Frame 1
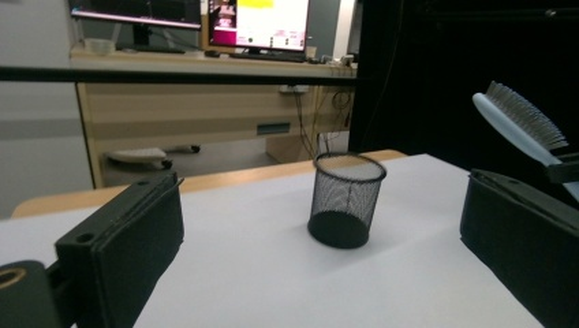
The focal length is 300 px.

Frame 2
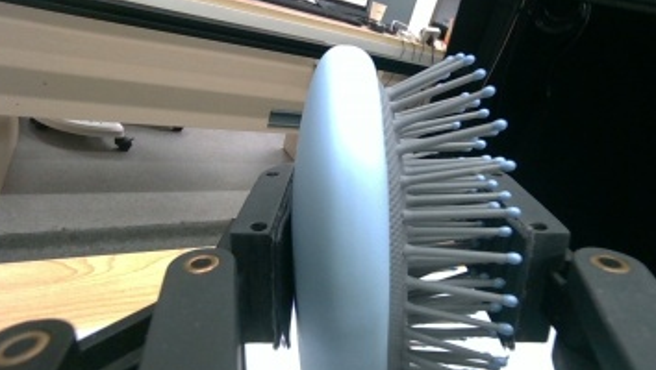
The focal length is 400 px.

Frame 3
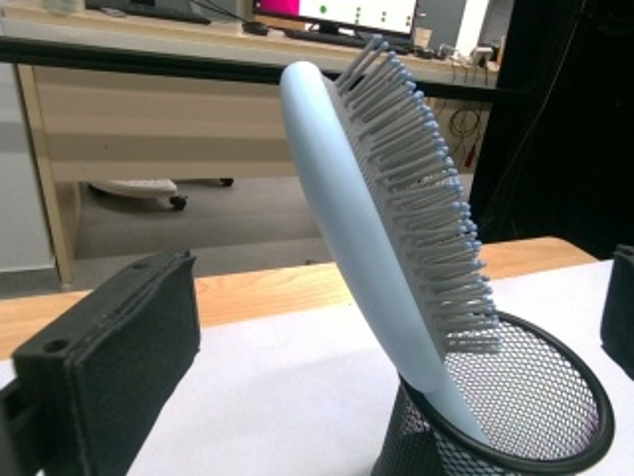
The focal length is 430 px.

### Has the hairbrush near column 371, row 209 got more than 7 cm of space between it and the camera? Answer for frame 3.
yes

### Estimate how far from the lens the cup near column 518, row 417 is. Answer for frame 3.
The scene depth at the cup near column 518, row 417 is 20.4 cm.

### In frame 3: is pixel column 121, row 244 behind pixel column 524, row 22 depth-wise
yes

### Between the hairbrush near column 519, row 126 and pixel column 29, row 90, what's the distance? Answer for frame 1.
In the real scene, the hairbrush near column 519, row 126 and pixel column 29, row 90 are separated by 146.5 cm, point to point.

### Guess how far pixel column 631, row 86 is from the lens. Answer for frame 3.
The range from the camera to pixel column 631, row 86 is 117.9 cm.

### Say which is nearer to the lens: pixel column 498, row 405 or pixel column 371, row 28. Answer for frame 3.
Depth-wise, of pixel column 498, row 405 and pixel column 371, row 28, the nearer is pixel column 498, row 405.

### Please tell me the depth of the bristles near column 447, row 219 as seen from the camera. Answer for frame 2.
From the lens, the bristles near column 447, row 219 are about 8.7 cm away.

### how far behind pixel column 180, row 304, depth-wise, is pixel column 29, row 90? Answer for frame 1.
Behind pixel column 180, row 304, at a greater camera distance, sits pixel column 29, row 90, by 82.0 cm.

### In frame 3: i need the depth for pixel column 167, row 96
The camera is separated from pixel column 167, row 96 by 120.7 cm.

